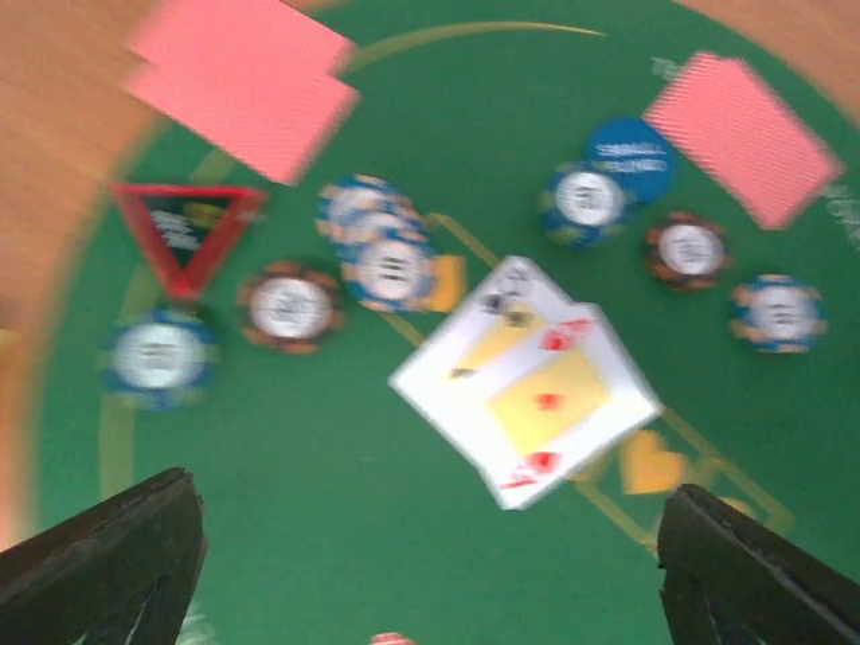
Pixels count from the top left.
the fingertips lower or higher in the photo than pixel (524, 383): Lower.
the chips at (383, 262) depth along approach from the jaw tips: 159 millimeters.
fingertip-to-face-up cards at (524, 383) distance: 160 millimeters.
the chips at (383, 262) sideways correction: Left 26 millimeters.
